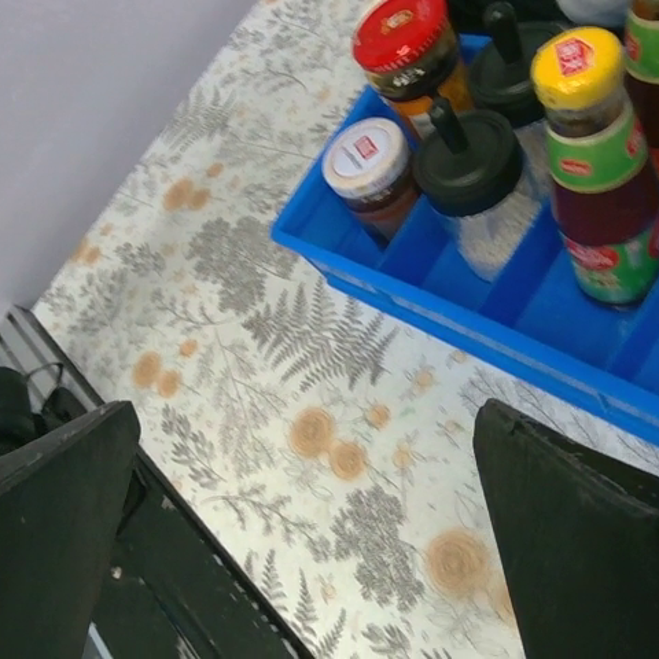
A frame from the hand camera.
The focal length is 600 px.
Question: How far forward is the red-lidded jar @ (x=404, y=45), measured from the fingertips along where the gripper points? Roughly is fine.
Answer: about 12 in

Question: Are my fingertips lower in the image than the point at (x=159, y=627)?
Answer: no

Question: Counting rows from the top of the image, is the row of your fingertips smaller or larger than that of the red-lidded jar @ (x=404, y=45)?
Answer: larger

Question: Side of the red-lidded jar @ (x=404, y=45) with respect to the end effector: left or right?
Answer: right

